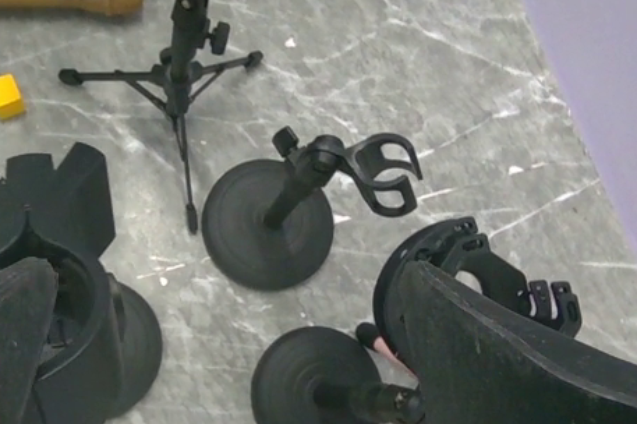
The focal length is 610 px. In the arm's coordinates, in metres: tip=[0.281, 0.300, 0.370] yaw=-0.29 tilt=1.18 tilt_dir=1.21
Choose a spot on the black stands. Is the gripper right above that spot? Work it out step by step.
Black stands: pixel (268, 232)
Going straight down, the gripper lands at: (165, 354)
Error right in the picture ≈ 0.082 m
Error up in the picture ≈ 0.100 m
Picture right, in the arm's axes = (cos(yaw), sin(yaw)) = (cos(-0.29), sin(-0.29)) = (0.958, -0.286)
Picture up, in the arm's axes = (-sin(yaw), cos(yaw)) = (0.286, 0.958)
Move = error right × picture right + error up × picture up = 0.082 × (0.958, -0.286) + 0.100 × (0.286, 0.958) = (0.107, 0.072) m
Goal = tip + move = (0.281, 0.300) + (0.107, 0.072) = (0.388, 0.372) m
Length of the move = √(0.107² + 0.072²) = 0.129 m
Lined up (within 0.02 m)? 0.129 ≥ 0.02, so no
